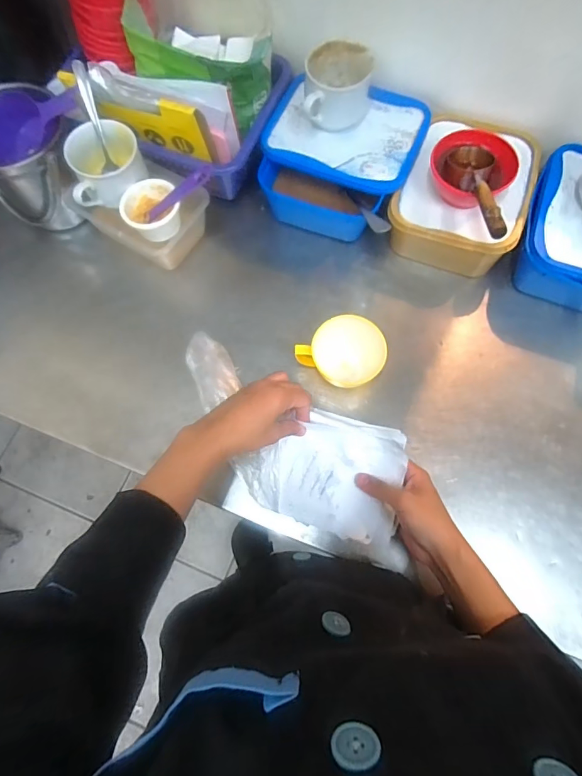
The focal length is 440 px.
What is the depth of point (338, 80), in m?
0.529
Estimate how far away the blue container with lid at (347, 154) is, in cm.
60.9
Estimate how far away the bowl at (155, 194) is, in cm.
54.6
